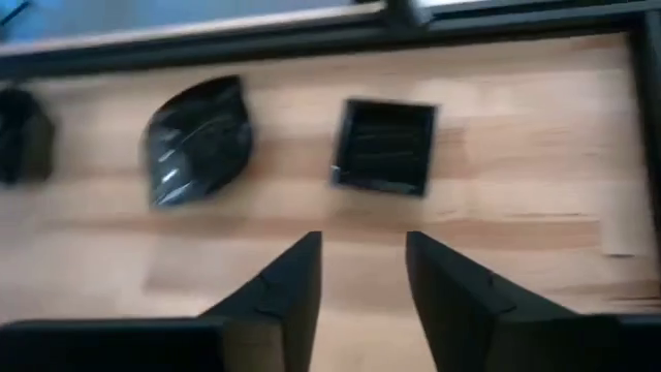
Q1. what depth is the surface at column 96, row 197 at
A1. about 27.4 centimeters

Q2. If I'm looking through this camera, how far away is the surface at column 255, row 256?
A2. about 23.6 centimeters

Q3. What depth does the camera see the surface at column 233, row 202 at?
A3. about 24.7 centimeters

Q4. Is the square dish @ column 384, row 147 less than 35 centimeters from the camera? Write 1 for yes and 0 for no.
A4. 1

Q5. Distance from the square dish @ column 384, row 147 to the leaf-shaped dish @ column 198, row 136?
A5. about 13.3 centimeters

Q6. distance camera the leaf-shaped dish @ column 198, row 136
A6. about 24.1 centimeters

Q7. How far apart are the surface at column 215, row 87 and the surface at column 96, row 197 in real space, point to point?
A7. about 14.1 centimeters

Q8. Can you tell if the surface at column 215, row 87 is more than 50 centimeters away from the camera? Write 1 for yes and 0 for no.
A8. 0

